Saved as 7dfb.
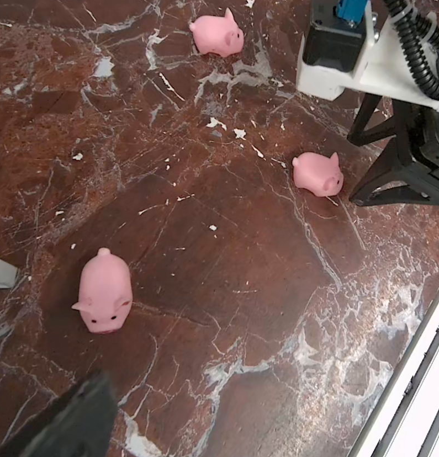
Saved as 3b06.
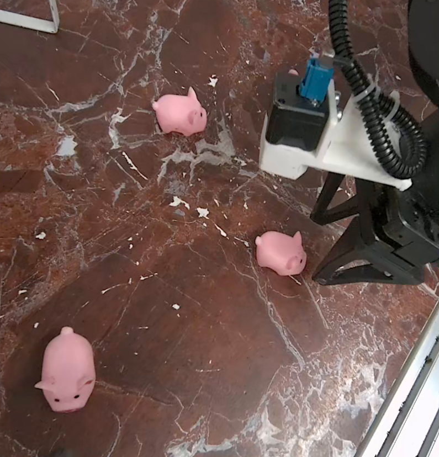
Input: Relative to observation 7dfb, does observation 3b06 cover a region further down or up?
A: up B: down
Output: A
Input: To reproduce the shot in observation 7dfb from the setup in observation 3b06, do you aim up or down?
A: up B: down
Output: B
